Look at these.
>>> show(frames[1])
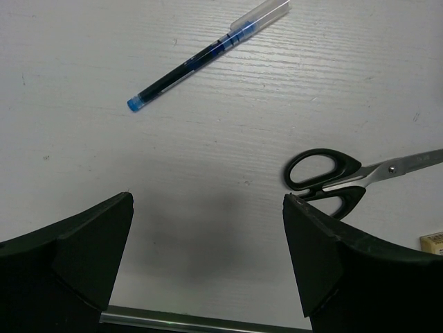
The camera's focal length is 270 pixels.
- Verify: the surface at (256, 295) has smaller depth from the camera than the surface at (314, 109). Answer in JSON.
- {"result": false}
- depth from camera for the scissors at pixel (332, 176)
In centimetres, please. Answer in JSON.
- {"result_cm": 21.7}
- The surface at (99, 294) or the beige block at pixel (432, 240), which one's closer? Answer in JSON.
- {"result": "surface at (99, 294)"}
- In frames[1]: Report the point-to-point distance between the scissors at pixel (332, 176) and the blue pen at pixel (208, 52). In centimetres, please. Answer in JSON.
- {"result_cm": 13.7}
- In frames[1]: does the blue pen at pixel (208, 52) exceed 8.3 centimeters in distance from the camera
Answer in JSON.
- {"result": true}
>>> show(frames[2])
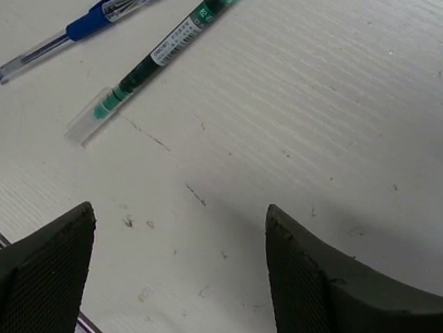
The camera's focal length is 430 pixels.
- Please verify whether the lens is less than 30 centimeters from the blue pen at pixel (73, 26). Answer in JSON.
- {"result": true}
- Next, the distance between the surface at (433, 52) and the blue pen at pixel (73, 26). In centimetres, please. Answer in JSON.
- {"result_cm": 18.2}
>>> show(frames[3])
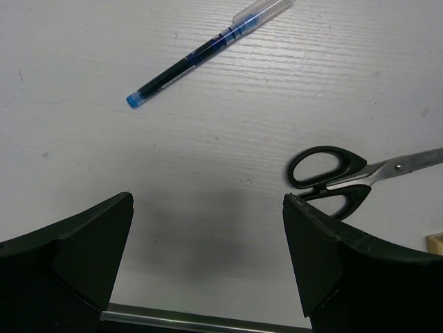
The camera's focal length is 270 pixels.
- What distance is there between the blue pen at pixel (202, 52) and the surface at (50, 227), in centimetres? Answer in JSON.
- {"result_cm": 15.5}
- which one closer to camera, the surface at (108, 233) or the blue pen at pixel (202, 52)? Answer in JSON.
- {"result": "surface at (108, 233)"}
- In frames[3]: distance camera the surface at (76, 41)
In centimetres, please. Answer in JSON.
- {"result_cm": 20.5}
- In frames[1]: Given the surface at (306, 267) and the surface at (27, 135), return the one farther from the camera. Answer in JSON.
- {"result": "surface at (27, 135)"}
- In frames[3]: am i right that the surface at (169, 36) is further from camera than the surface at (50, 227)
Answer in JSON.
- {"result": true}
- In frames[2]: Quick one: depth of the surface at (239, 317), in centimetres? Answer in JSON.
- {"result_cm": 24.5}
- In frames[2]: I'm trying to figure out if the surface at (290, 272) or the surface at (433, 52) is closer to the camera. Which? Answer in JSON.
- {"result": "surface at (290, 272)"}
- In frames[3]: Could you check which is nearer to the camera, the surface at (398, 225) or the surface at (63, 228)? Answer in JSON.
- {"result": "surface at (63, 228)"}
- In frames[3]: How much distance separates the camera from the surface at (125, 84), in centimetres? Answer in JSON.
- {"result_cm": 21.0}
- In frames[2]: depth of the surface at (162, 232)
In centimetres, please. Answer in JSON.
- {"result_cm": 25.5}
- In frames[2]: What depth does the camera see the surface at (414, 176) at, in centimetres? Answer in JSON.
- {"result_cm": 18.5}
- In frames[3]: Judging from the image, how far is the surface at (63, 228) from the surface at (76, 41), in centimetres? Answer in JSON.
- {"result_cm": 17.1}
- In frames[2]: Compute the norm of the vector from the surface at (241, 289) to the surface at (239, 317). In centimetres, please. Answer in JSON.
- {"result_cm": 1.8}
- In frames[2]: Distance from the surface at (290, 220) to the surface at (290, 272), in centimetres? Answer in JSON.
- {"result_cm": 2.4}
